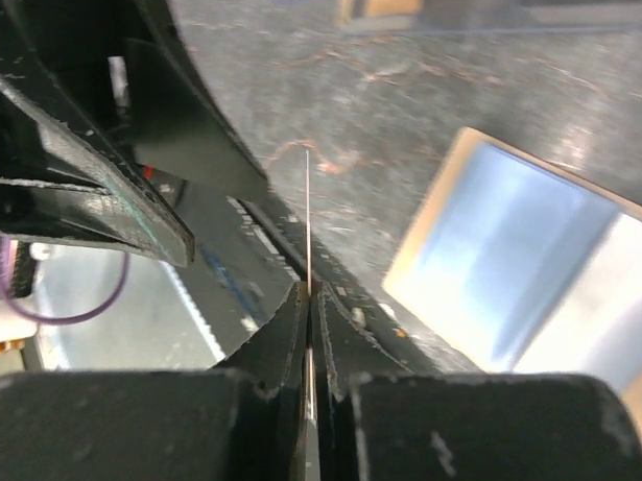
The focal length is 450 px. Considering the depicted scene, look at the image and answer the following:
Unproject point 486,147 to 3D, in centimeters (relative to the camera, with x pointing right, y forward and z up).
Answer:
(8.5, 23.2, 4.8)

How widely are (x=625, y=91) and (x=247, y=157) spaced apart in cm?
16.3

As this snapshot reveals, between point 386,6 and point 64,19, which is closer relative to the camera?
point 64,19

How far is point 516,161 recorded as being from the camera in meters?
0.22

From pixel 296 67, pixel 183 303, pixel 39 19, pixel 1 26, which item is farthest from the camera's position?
pixel 183 303

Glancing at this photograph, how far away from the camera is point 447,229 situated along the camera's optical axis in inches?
9.69

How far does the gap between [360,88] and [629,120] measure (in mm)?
155

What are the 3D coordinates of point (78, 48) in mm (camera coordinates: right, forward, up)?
(-96, 176, 76)

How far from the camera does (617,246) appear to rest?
192 mm

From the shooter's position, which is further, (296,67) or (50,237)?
(296,67)

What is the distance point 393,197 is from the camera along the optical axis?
27.5cm

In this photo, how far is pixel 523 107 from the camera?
0.22 m

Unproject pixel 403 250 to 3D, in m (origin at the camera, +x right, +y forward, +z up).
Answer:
(0.049, 0.268, -0.006)

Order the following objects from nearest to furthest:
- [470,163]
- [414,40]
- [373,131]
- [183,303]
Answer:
[470,163]
[414,40]
[373,131]
[183,303]

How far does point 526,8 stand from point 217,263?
301mm

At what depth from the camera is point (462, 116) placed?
24.3cm

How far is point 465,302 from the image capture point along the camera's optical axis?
0.785 ft

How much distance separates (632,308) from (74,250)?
2.391ft

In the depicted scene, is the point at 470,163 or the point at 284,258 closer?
the point at 470,163

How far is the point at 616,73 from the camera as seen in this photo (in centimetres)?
19.3

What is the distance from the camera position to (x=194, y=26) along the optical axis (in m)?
0.44

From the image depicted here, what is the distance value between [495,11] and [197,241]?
31.1 cm

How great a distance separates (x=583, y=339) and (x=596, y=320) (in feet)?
0.03
